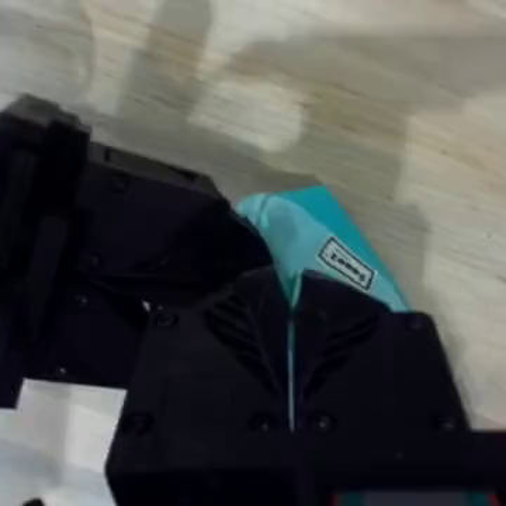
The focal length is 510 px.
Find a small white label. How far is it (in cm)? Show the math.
Pixel: (335, 255)
Opposite edges: (323, 246), (370, 283)
Apparent size = sqrt((370 - 323)^2 + (283 - 246)^2) = 60 px
Physical size: about 3.0 cm
Depth = focal length * physical size / apparent size = 510 * 3.0 / 60 = 25.5 cm
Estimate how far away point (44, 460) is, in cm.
35.8
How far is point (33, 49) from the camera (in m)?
0.30
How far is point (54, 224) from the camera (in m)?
0.16
